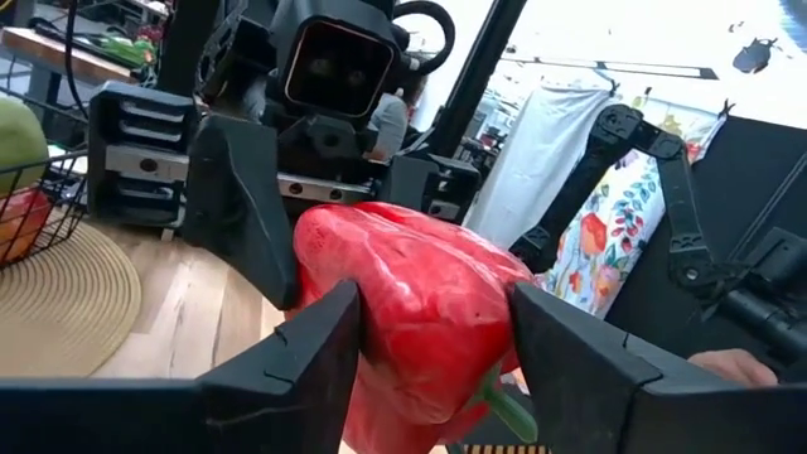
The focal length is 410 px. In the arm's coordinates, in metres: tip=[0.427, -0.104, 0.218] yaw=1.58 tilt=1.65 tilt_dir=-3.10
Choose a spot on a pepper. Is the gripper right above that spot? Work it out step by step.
Pepper: pixel (416, 303)
Spot straight below the gripper: (443, 301)
Error right in the picture ≈ -0.010 m
Error up in the picture ≈ -0.015 m
Picture right, in the arm's axes = (cos(yaw), sin(yaw)) = (cos(1.58), sin(1.58)) = (-0.009, 1.000)
Picture up, in the arm's axes = (-sin(yaw), cos(yaw)) = (-1.000, -0.009)
Move = error right * picture right + error up * picture up = -0.010 * (-0.009, 1.000) + (-0.015) * (-1.000, -0.009) = (0.015, -0.010) m
New position = tip + move = (0.427, -0.104) + (0.015, -0.010) = (0.442, -0.114) m
Distance to move = sqrt(0.015^2 + (-0.010)^2) = 0.018 m
Lined up (within 0.02 m)? 0.018 < 0.02, so yes
